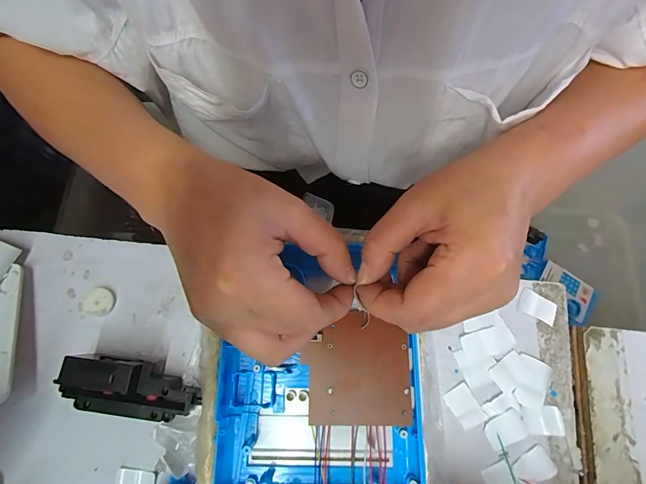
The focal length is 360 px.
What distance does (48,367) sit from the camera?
0.28m

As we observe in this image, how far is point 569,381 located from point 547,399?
2.3cm

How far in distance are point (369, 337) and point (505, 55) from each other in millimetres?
191

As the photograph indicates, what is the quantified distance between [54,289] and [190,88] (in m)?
0.21

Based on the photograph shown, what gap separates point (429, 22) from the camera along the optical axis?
19.3cm

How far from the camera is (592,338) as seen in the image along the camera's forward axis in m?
0.27

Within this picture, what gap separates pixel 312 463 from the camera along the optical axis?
228 millimetres

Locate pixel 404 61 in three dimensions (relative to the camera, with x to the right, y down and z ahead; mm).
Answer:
(48, -106, 210)

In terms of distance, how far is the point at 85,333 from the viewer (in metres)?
0.29

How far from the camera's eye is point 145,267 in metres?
0.30

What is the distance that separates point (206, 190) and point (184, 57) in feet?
0.40

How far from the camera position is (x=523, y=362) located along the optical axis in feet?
0.91

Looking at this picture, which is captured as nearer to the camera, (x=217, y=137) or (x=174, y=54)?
(x=174, y=54)

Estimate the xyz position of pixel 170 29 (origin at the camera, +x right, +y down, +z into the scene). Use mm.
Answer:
(-97, -135, 227)

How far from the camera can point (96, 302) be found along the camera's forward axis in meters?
0.29

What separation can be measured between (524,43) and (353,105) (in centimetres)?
10.0

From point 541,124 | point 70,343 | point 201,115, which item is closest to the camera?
point 541,124

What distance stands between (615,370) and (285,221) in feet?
0.88

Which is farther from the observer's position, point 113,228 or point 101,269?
point 113,228

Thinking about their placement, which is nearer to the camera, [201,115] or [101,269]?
[201,115]

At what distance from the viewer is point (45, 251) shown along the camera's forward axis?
1.012 feet

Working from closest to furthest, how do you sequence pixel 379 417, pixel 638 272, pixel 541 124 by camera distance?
1. pixel 541 124
2. pixel 379 417
3. pixel 638 272

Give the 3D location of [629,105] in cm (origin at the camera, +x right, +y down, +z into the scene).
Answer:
(20.5, -9.1, 23.8)
